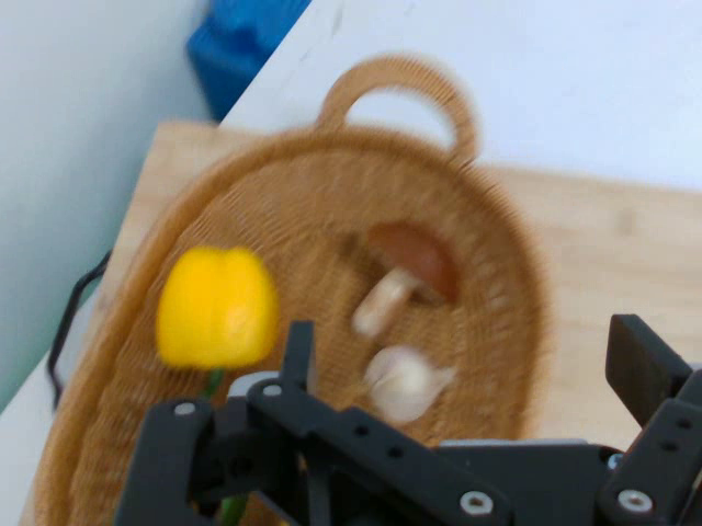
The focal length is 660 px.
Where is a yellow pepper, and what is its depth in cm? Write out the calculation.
Pixel: (217, 306)
Edges: (159, 306), (278, 310)
Size in pixels = sqrt((278 - 159)**2 + (310 - 306)**2) = 119 px
True size ~ 7.8 cm
Depth = focal length * true size / size in pixels = 660 * 7.8 / 119 = 43.3 cm
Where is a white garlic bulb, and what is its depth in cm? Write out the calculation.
Pixel: (403, 380)
Edges: (375, 356), (431, 403)
Size in pixels = sqrt((431 - 375)**2 + (403 - 356)**2) = 73 px
True size ~ 4.6 cm
Depth = focal length * true size / size in pixels = 660 * 4.6 / 73 = 41.6 cm
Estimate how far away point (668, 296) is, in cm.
47.9
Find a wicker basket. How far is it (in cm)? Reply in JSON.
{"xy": [298, 199], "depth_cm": 48.7}
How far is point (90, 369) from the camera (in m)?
0.40
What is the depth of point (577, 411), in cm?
45.2
